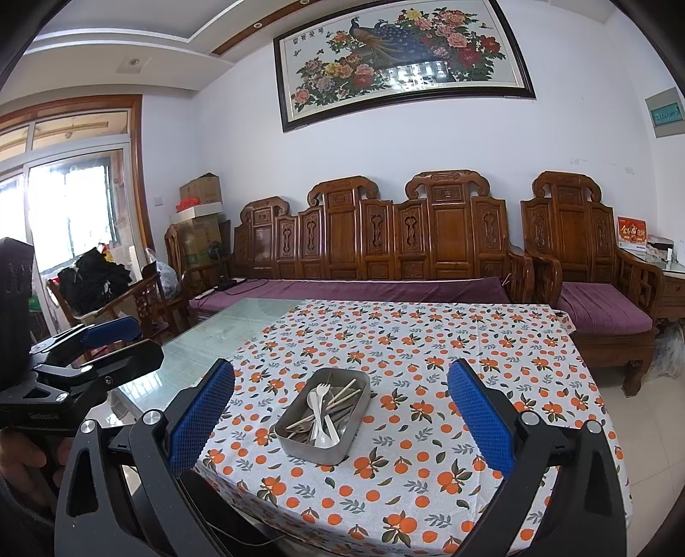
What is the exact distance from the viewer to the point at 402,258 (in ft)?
5.193

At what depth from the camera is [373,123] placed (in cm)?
149.0

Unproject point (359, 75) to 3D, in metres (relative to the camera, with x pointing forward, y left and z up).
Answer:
(1.369, -0.128, 1.463)

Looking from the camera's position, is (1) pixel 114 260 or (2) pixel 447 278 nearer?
(2) pixel 447 278

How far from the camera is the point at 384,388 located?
54.3 cm

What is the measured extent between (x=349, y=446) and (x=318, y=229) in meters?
1.596

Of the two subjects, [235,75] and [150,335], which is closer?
[150,335]

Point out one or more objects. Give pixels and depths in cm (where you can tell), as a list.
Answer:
- glass-topped table [223,330]
- white utensils [315,405]: 46.6 cm
- tablecloth [428,343]: 68.4 cm
- armchair [600,309]
- tin [308,450]: 36.2 cm

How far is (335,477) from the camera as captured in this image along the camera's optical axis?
0.342 metres

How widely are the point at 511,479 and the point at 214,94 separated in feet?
9.991

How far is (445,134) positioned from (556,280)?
1100 mm

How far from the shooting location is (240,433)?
1.467 feet

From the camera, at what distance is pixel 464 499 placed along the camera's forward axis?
0.841 ft

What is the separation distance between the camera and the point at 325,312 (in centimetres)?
98.0

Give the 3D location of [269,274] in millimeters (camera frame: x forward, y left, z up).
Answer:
(2060, 573, 122)

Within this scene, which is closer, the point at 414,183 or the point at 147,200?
the point at 414,183

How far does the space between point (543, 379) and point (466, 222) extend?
1.158 meters

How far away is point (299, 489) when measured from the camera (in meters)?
0.323
